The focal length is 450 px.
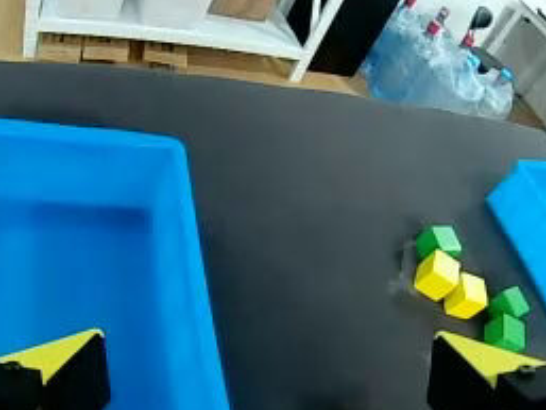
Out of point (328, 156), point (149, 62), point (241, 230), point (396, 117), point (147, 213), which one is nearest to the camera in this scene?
point (147, 213)

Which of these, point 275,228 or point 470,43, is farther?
point 470,43

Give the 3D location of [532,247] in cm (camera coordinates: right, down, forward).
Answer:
(31.5, 5.6, 47.9)

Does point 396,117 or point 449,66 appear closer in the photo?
point 396,117

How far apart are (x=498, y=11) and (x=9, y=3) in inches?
117.52

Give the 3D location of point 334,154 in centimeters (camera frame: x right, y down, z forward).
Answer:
(6.5, -5.4, 47.0)

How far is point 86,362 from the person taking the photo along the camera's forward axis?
95mm

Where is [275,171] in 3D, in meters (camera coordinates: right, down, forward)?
(0.002, -0.032, 0.416)

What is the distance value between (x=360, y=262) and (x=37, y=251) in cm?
26.4

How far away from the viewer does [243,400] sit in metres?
0.273

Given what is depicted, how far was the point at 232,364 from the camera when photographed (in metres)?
0.286

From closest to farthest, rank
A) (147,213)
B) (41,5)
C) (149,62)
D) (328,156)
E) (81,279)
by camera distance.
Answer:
1. (81,279)
2. (147,213)
3. (328,156)
4. (41,5)
5. (149,62)

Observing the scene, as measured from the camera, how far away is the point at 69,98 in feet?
1.190

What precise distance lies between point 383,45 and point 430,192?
66.08 inches

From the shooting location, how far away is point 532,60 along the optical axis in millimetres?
2875

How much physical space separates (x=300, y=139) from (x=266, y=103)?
5.6 centimetres

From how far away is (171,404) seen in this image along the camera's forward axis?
0.248 meters

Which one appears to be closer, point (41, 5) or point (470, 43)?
point (41, 5)

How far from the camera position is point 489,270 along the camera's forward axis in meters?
0.461

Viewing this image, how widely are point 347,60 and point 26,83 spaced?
1824 millimetres

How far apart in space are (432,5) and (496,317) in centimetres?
263.7

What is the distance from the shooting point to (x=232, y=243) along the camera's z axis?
346 mm

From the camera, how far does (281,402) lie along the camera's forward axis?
28.1cm
